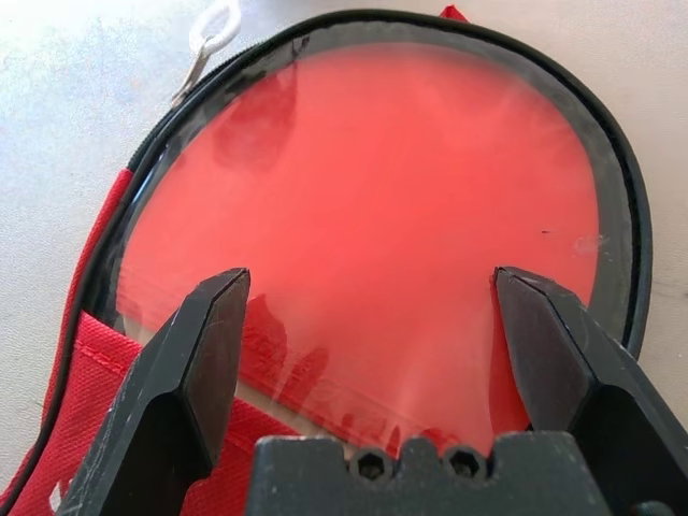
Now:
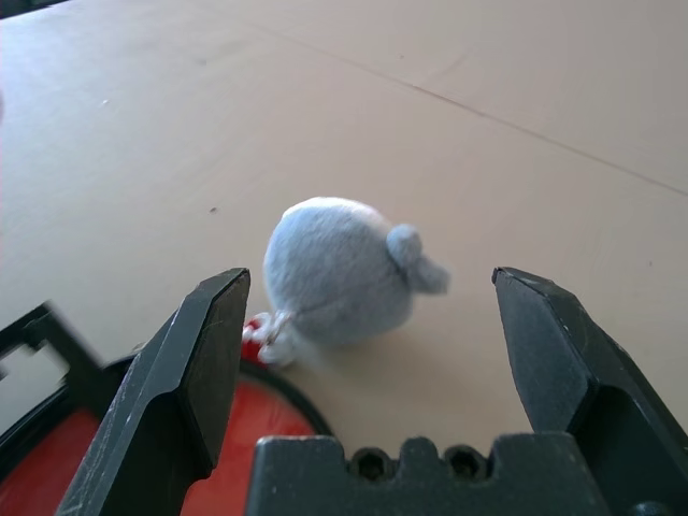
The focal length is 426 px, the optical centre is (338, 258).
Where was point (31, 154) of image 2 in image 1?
out of view
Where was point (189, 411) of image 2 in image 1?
on the gripper
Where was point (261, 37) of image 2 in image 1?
out of view
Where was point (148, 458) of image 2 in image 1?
on the gripper
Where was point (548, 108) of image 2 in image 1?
out of view
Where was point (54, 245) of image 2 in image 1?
out of view
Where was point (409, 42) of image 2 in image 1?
out of view
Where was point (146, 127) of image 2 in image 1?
out of view
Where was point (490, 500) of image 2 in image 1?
on the gripper
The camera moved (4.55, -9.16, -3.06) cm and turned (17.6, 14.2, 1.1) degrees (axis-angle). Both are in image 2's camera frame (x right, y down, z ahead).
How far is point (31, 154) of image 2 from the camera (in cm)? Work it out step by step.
Same point in image 1: out of view, so can't triangulate
Estimated depth ≈ 35.8 cm
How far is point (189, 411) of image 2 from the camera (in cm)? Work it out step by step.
Same point in image 1: it moves with the camera, so can't triangulate
Estimated depth ≈ 7.3 cm
